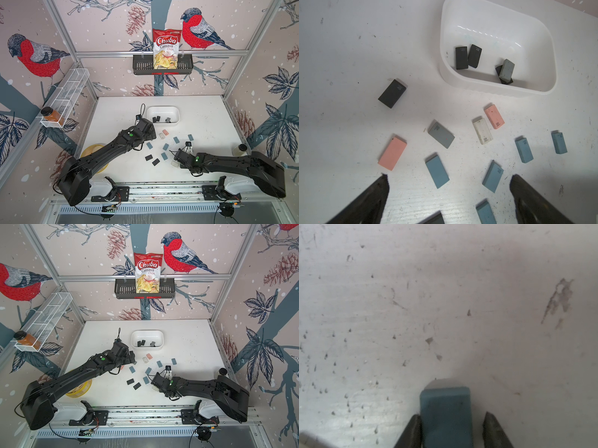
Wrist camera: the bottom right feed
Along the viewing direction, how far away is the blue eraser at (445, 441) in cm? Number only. 9.2
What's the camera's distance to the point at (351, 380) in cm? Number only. 10.2
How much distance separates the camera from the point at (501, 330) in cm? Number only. 9.9
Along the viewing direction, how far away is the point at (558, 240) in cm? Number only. 9.6
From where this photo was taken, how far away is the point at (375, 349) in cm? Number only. 10.1
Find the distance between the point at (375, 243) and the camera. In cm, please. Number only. 9.8
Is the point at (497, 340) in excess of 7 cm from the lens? yes
